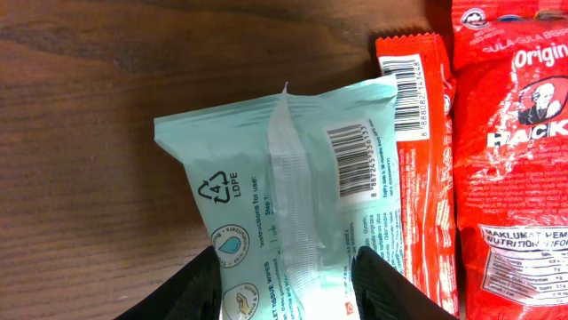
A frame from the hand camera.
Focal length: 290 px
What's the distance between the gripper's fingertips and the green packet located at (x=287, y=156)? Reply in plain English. 3.5 centimeters.
